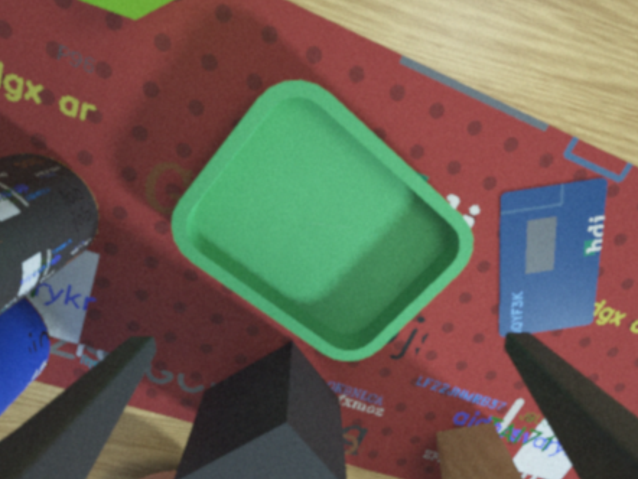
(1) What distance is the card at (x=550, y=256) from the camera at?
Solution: 21.5 centimeters.
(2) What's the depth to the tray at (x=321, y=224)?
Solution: 20.5 centimeters.
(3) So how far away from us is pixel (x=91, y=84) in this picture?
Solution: 18.3 centimeters.
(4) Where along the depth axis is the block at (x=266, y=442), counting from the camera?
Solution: 17.9 centimeters.
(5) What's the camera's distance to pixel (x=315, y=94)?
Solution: 16.8 centimeters.
